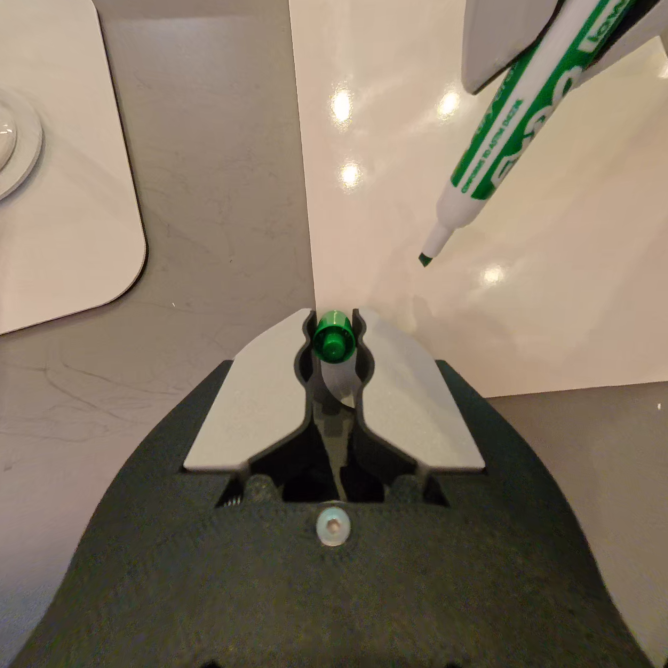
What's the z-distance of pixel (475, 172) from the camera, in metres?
~0.093 m
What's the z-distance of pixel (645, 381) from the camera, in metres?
~0.140 m
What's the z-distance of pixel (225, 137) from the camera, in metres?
~0.168 m
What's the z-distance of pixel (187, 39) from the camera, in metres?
~0.180 m
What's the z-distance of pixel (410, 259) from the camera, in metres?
~0.153 m
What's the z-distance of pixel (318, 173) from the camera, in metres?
~0.163 m
